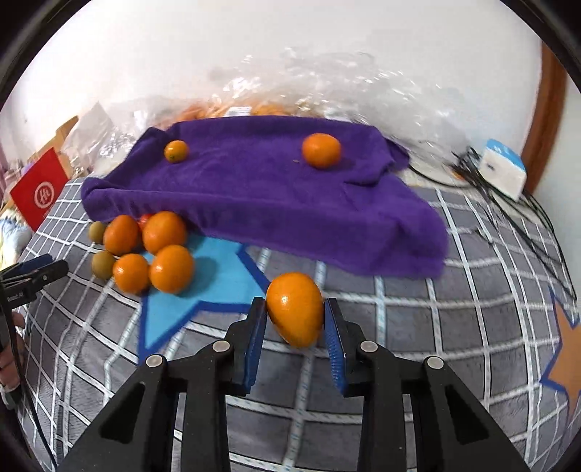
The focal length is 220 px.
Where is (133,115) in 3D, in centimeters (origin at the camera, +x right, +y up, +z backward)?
(-32.9, 26.9, -30.8)

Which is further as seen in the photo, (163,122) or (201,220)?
(163,122)

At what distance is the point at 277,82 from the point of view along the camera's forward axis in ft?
1.08

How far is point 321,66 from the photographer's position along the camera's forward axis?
1.001ft

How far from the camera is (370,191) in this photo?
0.20 m

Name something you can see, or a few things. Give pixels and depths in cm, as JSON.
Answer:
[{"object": "checked bed cover", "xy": [399, 327], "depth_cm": 12.5}, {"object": "purple towel", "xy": [261, 192], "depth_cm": 20.9}]

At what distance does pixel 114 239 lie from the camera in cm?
14.9

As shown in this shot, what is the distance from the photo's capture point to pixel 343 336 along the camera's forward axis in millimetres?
83

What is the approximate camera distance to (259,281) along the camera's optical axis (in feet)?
0.50

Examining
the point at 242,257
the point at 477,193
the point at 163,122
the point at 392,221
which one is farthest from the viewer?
the point at 163,122

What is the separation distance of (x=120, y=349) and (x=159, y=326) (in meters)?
0.04

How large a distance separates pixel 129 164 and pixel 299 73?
12.61 inches

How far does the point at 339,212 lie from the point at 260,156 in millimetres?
167

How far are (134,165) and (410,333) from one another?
0.36 metres

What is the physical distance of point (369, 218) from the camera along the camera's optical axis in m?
0.14

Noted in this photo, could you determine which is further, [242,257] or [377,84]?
[377,84]

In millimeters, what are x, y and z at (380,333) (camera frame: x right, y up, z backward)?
(53, -53, -124)

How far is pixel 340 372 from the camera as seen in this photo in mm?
71
